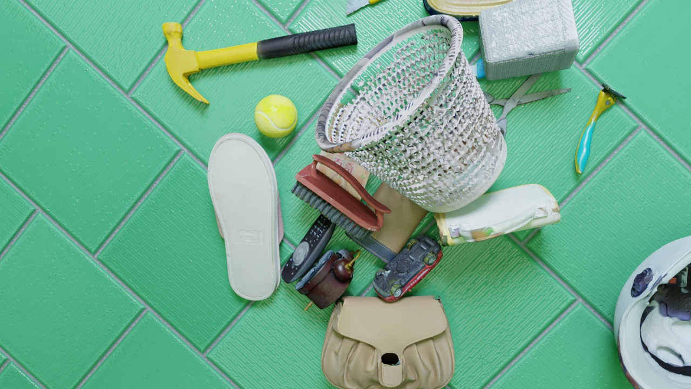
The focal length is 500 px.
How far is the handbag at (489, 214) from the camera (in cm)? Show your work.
Opposite edges: (438, 228), (556, 200)
True span parallel to the image plane ≈ 16.8 cm
Apparent span = sqrt((556 - 438)^2 + (228 - 200)^2) = 121 px
Depth = focal length * true span / apparent span = 500 * 16.8 / 121 = 69.4 cm
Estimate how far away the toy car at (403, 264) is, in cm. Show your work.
Opposite edges: (378, 296), (436, 241)
True span parallel to the image plane ≈ 12.2 cm
Apparent span = sqrt((436 - 378)^2 + (296 - 241)^2) = 80 px
Depth = focal length * true span / apparent span = 500 * 12.2 / 80 = 76.2 cm
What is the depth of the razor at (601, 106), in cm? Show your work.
Opposite edges: (621, 94), (576, 172)
True span parallel to the image plane ≈ 13.2 cm
Apparent span = sqrt((621 - 576)^2 + (172 - 94)^2) = 90 px
Depth = focal length * true span / apparent span = 500 * 13.2 / 90 = 73.3 cm
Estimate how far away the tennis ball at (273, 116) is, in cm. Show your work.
Opposite edges: (275, 94), (275, 138)
True span parallel to the image plane ≈ 6.7 cm
Apparent span = 138 - 94 = 44 px
Depth = focal length * true span / apparent span = 500 * 6.7 / 44 = 76.1 cm
